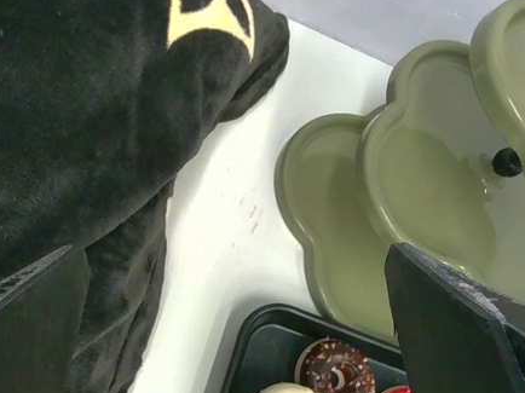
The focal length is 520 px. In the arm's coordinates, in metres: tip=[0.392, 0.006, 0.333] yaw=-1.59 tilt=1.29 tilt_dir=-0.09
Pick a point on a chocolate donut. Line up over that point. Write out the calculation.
Chocolate donut: pixel (332, 369)
Spot straight below the gripper: (146, 351)
Error right in the picture ≈ 0.158 m
Error up in the picture ≈ -0.010 m
Picture right, in the arm's axes = (cos(yaw), sin(yaw)) = (cos(-1.59), sin(-1.59)) = (-0.019, -1.000)
Picture up, in the arm's axes = (-sin(yaw), cos(yaw)) = (1.000, -0.019)
Move = error right × picture right + error up × picture up = 0.158 × (-0.019, -1.000) + (-0.010) × (1.000, -0.019) = (-0.013, -0.158) m
Target = tip + move = (0.392, 0.006) + (-0.013, -0.158) = (0.379, -0.152) m
Distance to move = √((-0.013)² + (-0.158)²) = 0.159 m
Already lined up (within 0.02 m)? 0.159 ≥ 0.02, so no
